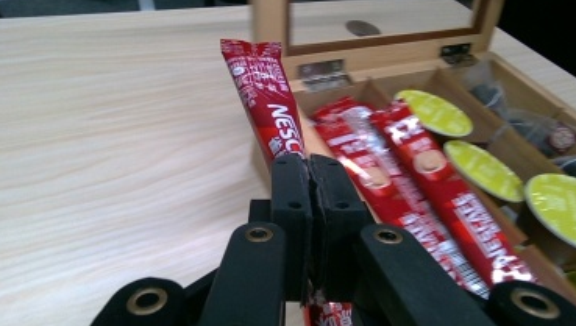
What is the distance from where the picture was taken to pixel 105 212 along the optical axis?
8.68 inches

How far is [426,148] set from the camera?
0.20 metres

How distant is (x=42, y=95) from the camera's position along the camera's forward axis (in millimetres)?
280

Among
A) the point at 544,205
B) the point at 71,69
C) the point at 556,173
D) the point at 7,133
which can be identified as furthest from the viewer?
the point at 71,69

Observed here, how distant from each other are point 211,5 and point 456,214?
111.4cm

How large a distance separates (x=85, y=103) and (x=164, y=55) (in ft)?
0.33

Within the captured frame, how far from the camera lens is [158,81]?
318 mm

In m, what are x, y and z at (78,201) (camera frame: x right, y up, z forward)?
(-0.141, -0.026, 0.222)

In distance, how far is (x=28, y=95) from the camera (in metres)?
0.28

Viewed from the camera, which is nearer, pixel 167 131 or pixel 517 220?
pixel 517 220

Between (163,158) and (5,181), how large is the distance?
0.10 m

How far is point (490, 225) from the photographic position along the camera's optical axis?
0.18 m

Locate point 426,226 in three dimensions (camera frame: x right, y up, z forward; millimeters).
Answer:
(69, -32, 171)

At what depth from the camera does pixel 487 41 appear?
1.003 ft

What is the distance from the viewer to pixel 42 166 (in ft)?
0.77

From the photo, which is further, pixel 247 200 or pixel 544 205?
pixel 247 200

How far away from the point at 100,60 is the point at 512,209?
0.36 m
